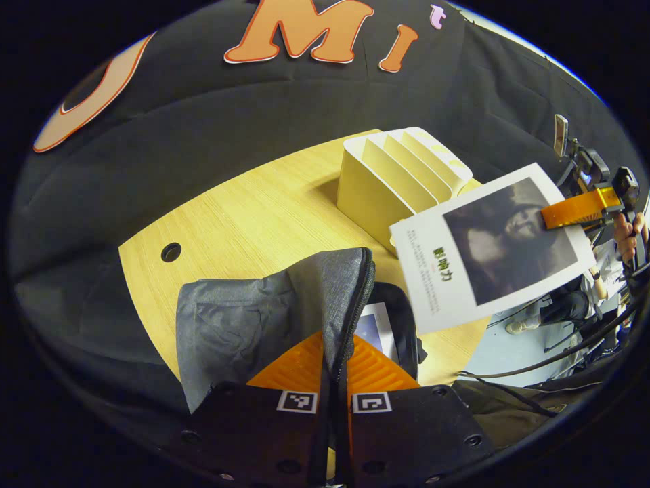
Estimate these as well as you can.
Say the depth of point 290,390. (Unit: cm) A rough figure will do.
~7 cm.
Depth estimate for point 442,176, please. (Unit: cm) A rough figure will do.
~50 cm.
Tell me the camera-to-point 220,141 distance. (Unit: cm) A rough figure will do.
~43 cm.
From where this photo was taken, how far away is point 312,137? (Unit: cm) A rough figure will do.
~65 cm.
